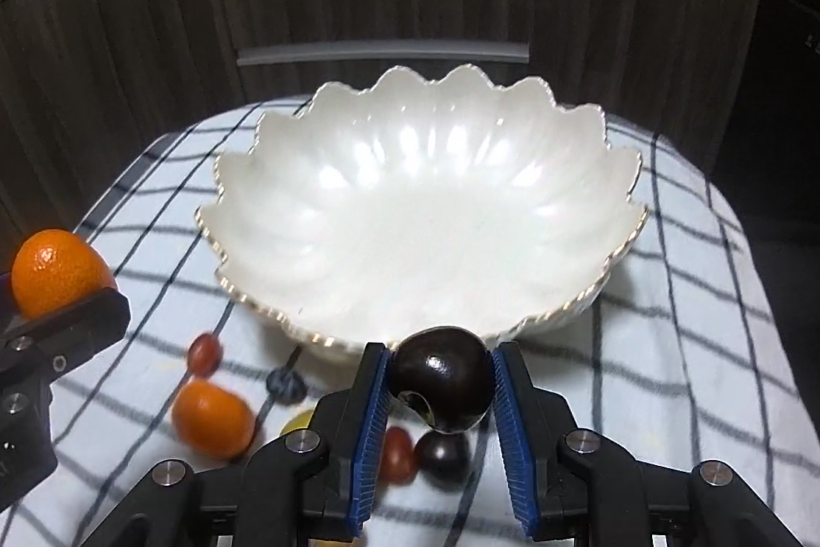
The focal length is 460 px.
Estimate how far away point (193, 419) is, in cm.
18.1
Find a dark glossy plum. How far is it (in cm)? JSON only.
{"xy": [440, 371], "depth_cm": 10.4}
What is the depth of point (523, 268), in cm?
28.6
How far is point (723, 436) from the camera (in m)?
0.19
